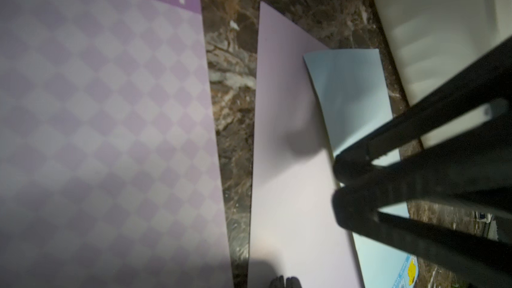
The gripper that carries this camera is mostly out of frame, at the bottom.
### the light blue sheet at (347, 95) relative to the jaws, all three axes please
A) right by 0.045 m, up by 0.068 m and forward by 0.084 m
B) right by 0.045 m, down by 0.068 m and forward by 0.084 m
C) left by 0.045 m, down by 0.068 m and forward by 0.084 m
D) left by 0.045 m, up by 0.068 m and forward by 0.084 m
A) right by 0.045 m, up by 0.068 m and forward by 0.084 m

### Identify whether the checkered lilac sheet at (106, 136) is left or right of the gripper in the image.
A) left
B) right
A) left

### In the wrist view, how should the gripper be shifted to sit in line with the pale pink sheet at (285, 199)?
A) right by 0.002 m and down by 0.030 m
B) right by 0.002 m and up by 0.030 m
B) right by 0.002 m and up by 0.030 m

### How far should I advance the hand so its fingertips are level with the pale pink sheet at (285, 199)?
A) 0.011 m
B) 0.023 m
B) 0.023 m

